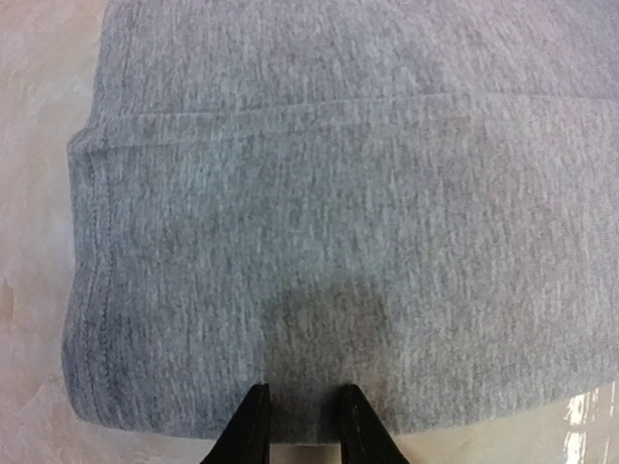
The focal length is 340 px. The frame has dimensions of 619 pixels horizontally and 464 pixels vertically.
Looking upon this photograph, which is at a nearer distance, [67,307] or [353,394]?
[353,394]

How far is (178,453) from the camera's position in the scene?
0.322ft

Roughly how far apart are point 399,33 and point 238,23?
64 millimetres

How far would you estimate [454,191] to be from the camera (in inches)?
3.99

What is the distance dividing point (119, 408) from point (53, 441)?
5.2 cm

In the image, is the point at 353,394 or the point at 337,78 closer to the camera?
the point at 353,394

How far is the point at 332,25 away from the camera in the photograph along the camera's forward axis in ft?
0.375

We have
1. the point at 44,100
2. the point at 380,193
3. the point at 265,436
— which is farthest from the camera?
the point at 44,100

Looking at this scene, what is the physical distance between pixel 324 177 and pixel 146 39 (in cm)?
10.4

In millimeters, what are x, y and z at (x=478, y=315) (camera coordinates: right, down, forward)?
(51, 26, 94)

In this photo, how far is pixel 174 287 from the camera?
10.6 centimetres

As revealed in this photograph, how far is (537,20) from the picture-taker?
107 millimetres

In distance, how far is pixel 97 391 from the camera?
0.341ft

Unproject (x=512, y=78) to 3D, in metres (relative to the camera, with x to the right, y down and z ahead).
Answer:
(0.076, -0.057, 0.104)

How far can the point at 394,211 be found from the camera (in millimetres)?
102

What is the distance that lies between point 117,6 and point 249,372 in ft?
0.595

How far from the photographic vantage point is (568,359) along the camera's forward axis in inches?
3.46

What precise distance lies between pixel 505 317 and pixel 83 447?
0.167m

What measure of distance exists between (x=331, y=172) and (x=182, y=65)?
0.248ft

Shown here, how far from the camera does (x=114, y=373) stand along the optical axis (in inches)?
4.09

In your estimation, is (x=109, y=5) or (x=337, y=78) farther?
(x=109, y=5)

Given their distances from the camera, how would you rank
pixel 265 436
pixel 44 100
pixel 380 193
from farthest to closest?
pixel 44 100 → pixel 380 193 → pixel 265 436

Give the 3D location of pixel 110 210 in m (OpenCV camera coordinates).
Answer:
(-0.074, -0.008, 0.113)
